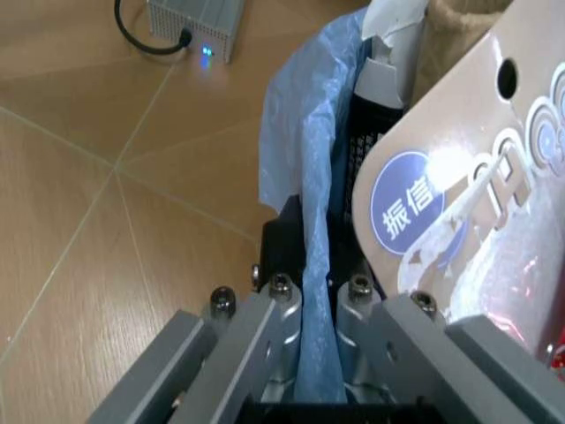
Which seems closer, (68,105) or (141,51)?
(68,105)

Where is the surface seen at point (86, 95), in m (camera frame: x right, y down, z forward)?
(-0.282, -0.128, 0.409)

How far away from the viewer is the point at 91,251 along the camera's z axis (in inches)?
13.51

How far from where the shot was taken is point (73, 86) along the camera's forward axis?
1.341 ft

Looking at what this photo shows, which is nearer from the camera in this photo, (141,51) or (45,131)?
(45,131)

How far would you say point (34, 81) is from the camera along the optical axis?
395mm

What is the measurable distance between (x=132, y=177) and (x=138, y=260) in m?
0.089

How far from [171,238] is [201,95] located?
191 millimetres

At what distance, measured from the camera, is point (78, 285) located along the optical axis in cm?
32.7

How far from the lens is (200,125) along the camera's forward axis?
1.459 feet

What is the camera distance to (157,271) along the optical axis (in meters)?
0.357

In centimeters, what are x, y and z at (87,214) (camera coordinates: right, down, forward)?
(-24.4, 0.0, 35.7)

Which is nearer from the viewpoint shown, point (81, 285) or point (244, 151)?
point (81, 285)

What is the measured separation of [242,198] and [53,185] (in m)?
0.239

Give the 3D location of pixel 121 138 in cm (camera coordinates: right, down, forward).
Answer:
(-22.7, -8.0, 40.2)

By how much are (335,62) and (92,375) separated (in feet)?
1.130

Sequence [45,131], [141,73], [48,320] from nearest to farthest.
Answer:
[48,320], [45,131], [141,73]

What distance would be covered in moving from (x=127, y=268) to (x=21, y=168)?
0.164m

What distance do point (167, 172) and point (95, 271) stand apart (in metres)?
0.130

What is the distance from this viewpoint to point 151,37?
1.556 feet

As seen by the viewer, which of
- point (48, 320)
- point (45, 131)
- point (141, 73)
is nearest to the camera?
point (48, 320)

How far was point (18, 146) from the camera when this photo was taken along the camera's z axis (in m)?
0.361

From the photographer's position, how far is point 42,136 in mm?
373
